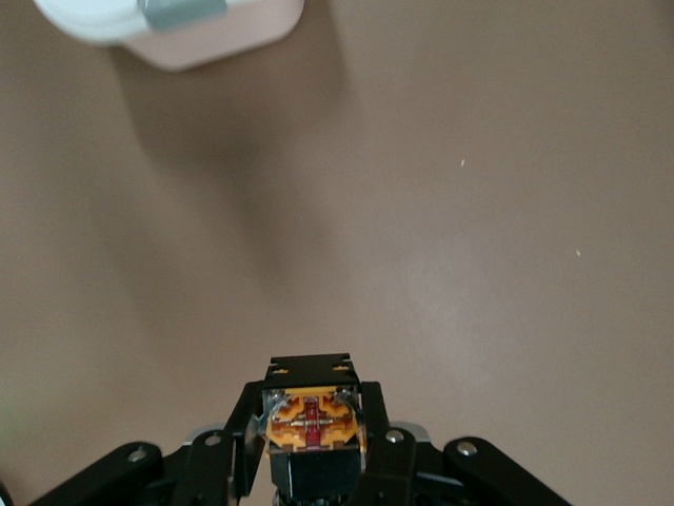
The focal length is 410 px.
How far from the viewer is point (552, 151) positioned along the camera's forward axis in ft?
1.499

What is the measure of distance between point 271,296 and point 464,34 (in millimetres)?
370

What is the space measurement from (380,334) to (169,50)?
372 millimetres

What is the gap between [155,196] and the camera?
0.479m

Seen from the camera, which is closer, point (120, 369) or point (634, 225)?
point (634, 225)

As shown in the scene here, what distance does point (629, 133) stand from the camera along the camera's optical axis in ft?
1.484

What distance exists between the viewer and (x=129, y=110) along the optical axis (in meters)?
0.474

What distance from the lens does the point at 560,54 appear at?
450mm

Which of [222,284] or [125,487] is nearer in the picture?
[125,487]

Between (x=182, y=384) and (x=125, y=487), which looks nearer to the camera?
(x=125, y=487)

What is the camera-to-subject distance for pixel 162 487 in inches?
4.10

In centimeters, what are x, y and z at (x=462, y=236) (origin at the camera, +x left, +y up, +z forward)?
(-14.1, 2.1, 46.6)

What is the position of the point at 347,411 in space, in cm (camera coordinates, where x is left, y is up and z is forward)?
(-0.3, -5.3, 13.8)

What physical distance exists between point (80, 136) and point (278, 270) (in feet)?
0.931

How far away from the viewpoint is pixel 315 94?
0.464 metres

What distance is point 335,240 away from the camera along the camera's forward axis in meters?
0.473

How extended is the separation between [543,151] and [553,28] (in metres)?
0.135

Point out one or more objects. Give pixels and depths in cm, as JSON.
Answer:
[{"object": "switch", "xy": [313, 419], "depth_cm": 13.7}]
